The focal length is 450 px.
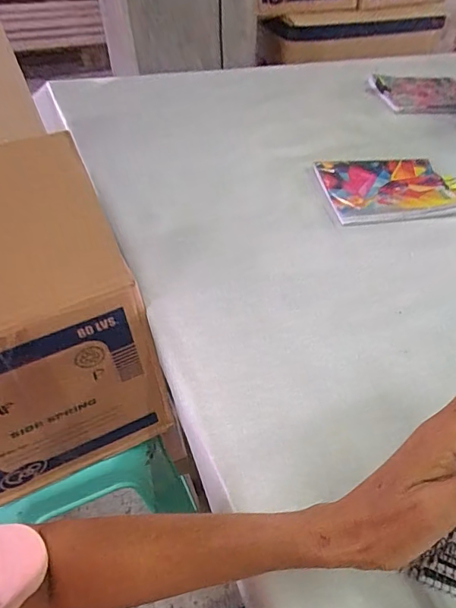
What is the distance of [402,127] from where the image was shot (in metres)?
0.820

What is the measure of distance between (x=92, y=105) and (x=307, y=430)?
2.226 ft

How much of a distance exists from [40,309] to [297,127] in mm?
560

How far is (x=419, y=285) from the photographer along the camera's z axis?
0.546 meters

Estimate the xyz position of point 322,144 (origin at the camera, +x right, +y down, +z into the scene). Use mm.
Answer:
(157, -238, 761)

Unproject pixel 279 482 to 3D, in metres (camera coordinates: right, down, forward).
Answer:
(0.046, 0.161, 0.370)

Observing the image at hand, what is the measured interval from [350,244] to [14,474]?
20.88 inches

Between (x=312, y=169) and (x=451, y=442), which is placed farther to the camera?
(x=312, y=169)

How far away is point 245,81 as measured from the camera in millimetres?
925

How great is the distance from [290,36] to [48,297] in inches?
34.91

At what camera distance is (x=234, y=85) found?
91.8cm

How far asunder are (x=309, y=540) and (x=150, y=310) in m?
0.341

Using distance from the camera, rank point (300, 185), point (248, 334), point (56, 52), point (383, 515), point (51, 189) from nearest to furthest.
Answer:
1. point (383, 515)
2. point (51, 189)
3. point (248, 334)
4. point (300, 185)
5. point (56, 52)

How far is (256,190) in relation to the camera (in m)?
0.721

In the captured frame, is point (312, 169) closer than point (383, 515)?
No

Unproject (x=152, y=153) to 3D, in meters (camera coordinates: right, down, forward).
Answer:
(-0.108, -0.216, 0.780)

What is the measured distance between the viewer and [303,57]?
1.106 meters

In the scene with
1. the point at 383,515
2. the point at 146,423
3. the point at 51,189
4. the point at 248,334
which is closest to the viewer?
the point at 383,515

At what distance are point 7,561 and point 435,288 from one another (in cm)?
51.3

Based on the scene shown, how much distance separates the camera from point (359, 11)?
1.095 m

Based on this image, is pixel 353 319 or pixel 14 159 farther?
pixel 353 319

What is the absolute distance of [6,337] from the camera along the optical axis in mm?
453

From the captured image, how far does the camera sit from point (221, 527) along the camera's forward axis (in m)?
0.259
